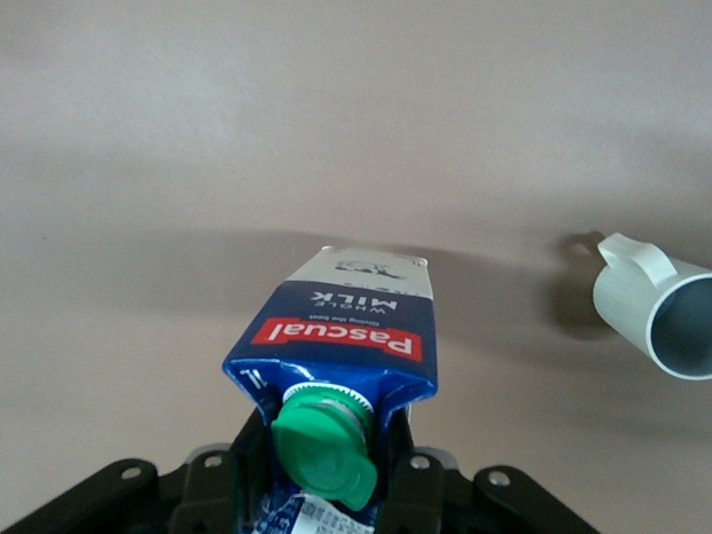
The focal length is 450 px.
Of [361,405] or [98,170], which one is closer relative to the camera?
[361,405]

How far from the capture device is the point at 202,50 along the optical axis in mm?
388

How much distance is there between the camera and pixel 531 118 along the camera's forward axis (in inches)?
15.04

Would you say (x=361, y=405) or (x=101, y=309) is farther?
(x=101, y=309)

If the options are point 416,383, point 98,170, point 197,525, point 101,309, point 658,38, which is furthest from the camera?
point 101,309

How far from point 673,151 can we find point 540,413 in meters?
0.272

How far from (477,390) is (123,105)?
1.422 ft

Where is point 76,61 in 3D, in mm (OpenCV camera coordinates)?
(-250, -184, 398)

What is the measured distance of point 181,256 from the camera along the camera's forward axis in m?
0.436

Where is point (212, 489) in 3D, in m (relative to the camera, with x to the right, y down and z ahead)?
(-0.032, 0.050, 0.099)

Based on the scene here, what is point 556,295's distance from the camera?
41.7 cm

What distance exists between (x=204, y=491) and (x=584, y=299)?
405mm

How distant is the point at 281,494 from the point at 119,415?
0.433 meters

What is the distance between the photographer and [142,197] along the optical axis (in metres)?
0.424

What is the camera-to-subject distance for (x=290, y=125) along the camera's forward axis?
0.398m

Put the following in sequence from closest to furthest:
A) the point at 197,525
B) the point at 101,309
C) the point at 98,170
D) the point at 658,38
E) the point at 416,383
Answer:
the point at 197,525, the point at 416,383, the point at 658,38, the point at 98,170, the point at 101,309

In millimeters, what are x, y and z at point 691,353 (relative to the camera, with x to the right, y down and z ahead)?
(269, 69, 350)

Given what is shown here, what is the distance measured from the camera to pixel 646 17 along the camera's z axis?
35.7 centimetres

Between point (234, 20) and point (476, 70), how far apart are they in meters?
0.210

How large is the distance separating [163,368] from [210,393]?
5.6 centimetres

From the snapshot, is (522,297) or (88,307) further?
(88,307)

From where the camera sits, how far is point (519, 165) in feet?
1.286

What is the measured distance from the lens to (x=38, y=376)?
0.483 metres
